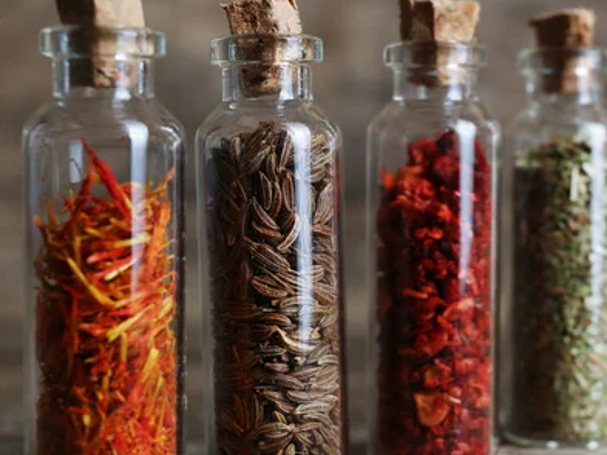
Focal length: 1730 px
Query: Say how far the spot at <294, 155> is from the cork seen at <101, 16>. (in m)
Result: 0.032
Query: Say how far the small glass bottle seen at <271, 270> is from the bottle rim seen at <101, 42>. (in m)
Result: 0.038
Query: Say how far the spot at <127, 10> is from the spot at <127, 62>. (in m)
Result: 0.008
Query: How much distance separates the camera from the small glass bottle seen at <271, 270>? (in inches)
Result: 9.3
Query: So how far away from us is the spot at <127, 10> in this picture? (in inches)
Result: 8.9
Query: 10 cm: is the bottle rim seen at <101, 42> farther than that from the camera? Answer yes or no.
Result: Yes
